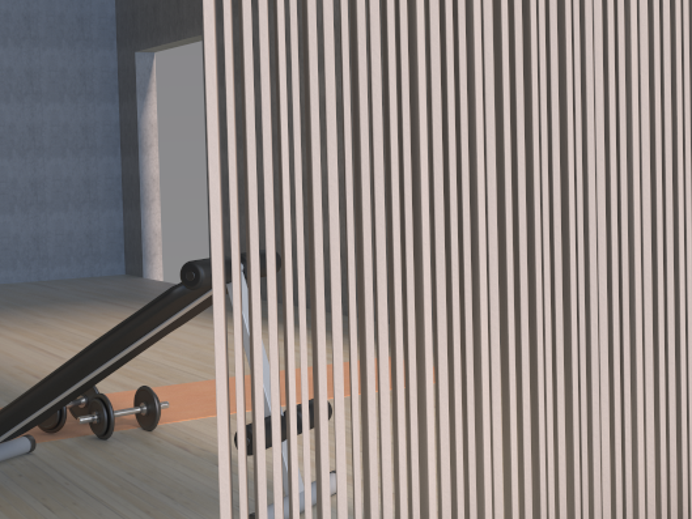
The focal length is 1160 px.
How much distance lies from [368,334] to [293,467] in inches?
9.7

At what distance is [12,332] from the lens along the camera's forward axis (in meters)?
7.23

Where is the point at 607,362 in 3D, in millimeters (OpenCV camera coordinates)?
(487, 192, 2184)

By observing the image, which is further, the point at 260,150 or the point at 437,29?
the point at 260,150

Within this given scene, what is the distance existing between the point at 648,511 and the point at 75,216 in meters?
8.99

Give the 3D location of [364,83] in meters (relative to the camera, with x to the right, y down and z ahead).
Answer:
(0.03, -0.29, 1.87)

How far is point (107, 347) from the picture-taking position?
3.44m

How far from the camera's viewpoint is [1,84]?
10.2 m

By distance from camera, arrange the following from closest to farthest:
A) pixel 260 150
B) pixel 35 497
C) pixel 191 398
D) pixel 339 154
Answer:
1. pixel 35 497
2. pixel 191 398
3. pixel 339 154
4. pixel 260 150

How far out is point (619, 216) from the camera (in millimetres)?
2201

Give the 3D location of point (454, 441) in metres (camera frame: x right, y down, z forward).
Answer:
(0.19, 0.31, 2.02)

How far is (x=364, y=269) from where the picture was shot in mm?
1894

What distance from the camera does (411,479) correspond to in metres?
1.97

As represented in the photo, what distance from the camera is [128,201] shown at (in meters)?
10.8

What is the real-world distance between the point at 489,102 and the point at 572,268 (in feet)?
1.16

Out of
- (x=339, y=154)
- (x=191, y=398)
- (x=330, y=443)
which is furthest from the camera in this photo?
(x=339, y=154)

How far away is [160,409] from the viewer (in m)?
4.43

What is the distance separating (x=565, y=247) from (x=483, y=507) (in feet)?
1.62

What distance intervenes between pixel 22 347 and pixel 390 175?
5.13 metres

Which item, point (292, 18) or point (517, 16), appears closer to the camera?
point (292, 18)

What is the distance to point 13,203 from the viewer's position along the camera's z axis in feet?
34.0

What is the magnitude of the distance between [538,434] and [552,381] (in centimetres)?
11
